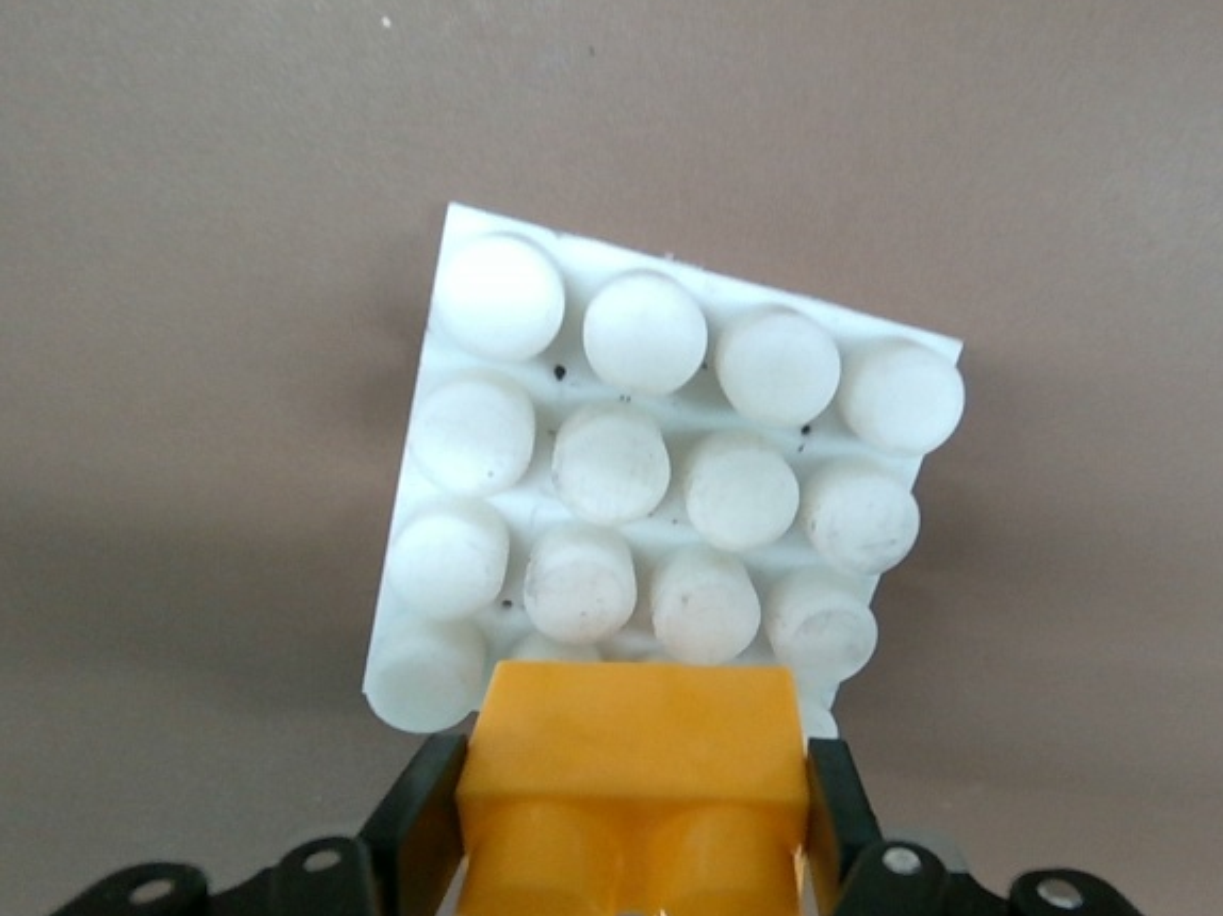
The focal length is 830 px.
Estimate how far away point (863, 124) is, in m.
0.195
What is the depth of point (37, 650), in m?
0.211
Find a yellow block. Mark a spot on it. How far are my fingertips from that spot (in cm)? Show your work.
Where the fingertips would meet: pixel (636, 775), depth ≈ 16.4 cm
Yellow block: pixel (633, 806), depth ≈ 14.3 cm
Ahead = object depth - fingertip depth = 14.3 - 16.4 = -2.1 cm
Right of the fingertips ≈ 0.1 cm
Down from the fingertips ≈ -0.3 cm
Total distance = √(ahead² + right² + down²) = √((-2.1)² + 0.1² + (-0.3)²) = 2.1 cm
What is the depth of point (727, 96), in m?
0.190
